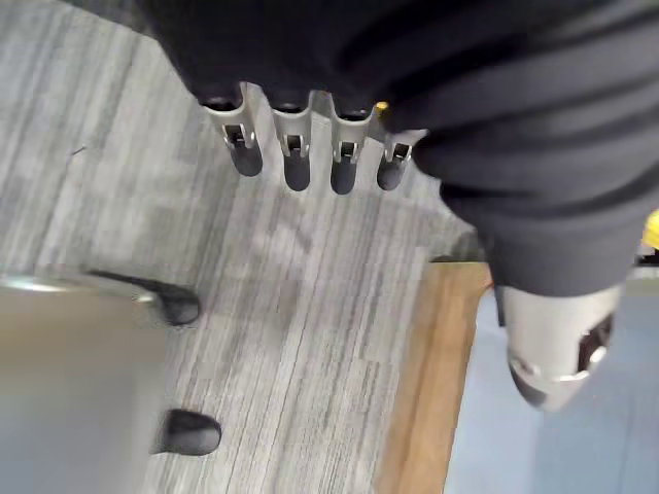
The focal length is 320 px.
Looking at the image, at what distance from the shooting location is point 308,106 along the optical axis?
0.120 meters

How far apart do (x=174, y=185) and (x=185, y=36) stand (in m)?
0.571

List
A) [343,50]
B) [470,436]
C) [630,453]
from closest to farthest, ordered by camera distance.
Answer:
[343,50] < [630,453] < [470,436]

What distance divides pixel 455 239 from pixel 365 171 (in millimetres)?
262

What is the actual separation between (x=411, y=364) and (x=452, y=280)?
204mm

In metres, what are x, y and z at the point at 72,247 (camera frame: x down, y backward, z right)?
(-0.028, -0.529, -0.430)

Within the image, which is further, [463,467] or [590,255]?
[463,467]

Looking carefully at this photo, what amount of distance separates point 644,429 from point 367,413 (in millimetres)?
456

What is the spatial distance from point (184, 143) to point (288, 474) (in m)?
0.650

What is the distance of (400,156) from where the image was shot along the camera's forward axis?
0.151m

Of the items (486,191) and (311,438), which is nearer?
(486,191)

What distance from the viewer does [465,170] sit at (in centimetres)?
6.6

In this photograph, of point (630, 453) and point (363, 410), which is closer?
point (630, 453)

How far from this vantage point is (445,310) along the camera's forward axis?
68.7cm

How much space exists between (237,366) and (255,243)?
0.232 meters

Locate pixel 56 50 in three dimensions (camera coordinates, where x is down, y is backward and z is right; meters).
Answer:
(-0.358, -0.535, -0.469)

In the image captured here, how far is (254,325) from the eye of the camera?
1.998 feet

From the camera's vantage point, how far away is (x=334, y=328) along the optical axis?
65.7 cm

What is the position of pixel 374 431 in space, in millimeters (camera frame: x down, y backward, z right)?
(349, -678, 78)

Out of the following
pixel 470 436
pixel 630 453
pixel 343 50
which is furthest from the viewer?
pixel 470 436

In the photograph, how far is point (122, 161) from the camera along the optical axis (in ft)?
1.824

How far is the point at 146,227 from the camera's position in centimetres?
56.0

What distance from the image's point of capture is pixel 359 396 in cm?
67.1
